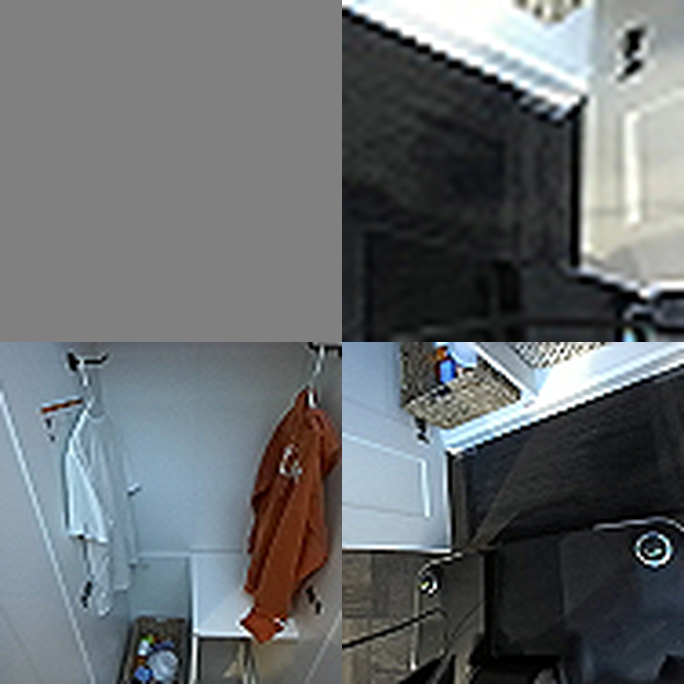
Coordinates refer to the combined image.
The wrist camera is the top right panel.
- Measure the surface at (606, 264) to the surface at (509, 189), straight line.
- 220 millimeters
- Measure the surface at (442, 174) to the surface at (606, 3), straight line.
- 406 millimeters
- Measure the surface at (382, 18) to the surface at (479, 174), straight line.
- 290 millimeters
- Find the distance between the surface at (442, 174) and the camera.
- 1044 millimeters
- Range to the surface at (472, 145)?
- 1101 millimeters
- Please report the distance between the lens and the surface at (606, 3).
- 1159 millimeters
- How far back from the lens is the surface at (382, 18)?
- 1042 millimeters
